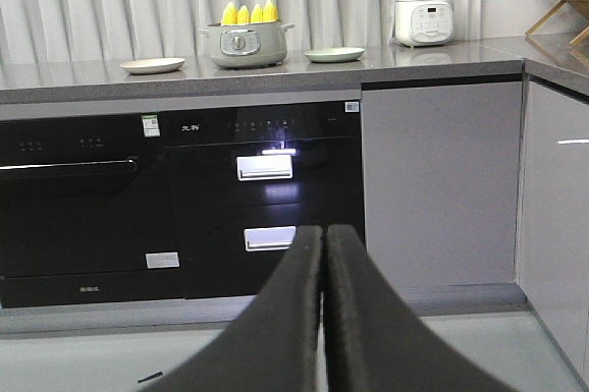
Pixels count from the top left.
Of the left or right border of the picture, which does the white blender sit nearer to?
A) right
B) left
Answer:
A) right
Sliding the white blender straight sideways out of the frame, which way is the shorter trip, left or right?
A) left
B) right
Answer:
B) right
